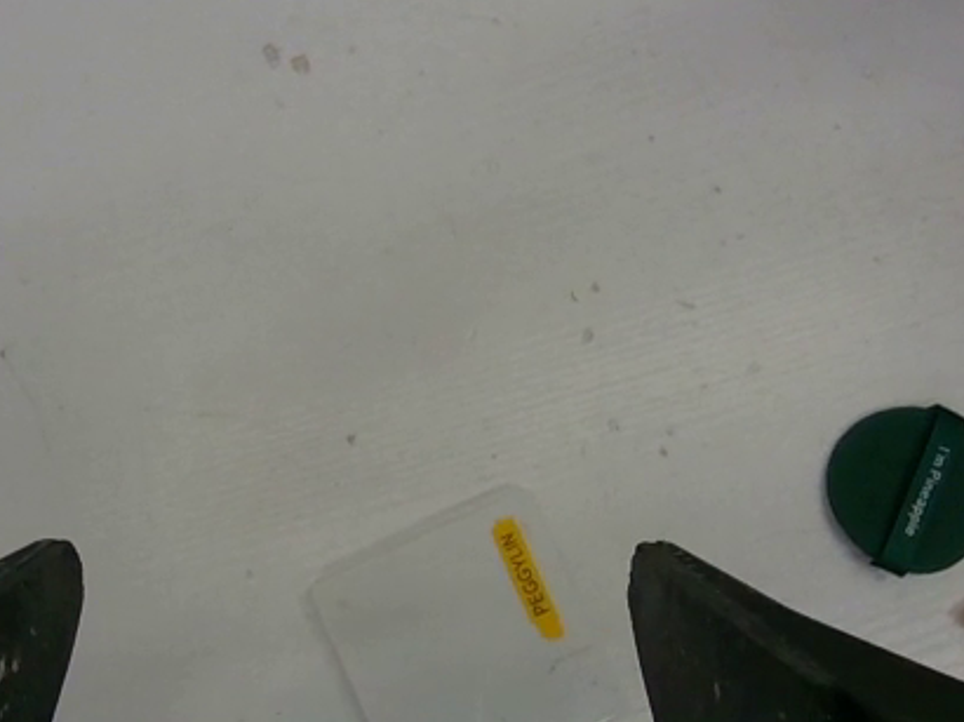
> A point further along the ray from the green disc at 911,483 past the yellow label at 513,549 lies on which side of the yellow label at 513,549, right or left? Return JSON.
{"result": "left"}
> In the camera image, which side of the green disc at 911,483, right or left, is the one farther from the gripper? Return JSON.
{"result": "right"}
